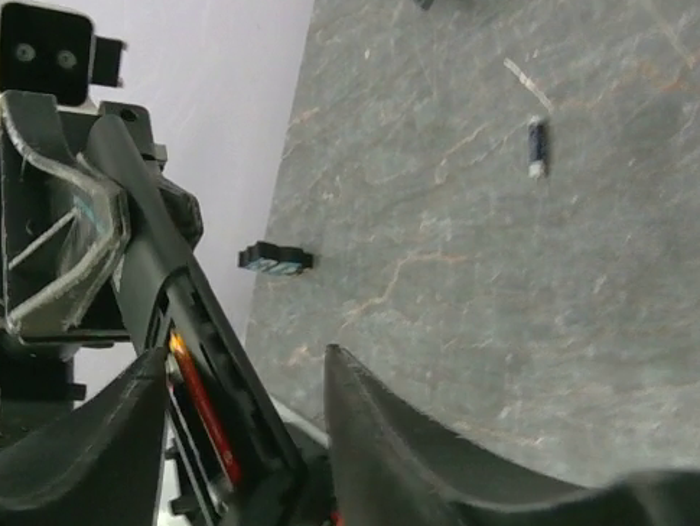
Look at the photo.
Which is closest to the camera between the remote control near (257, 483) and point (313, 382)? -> remote control near (257, 483)
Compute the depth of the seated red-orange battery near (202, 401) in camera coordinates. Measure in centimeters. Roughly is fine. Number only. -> 13
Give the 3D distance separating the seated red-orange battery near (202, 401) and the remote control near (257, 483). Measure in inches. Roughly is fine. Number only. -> 1
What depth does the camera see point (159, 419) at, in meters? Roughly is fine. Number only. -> 0.11
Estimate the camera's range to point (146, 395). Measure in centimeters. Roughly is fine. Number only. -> 11
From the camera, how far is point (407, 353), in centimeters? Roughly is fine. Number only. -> 52
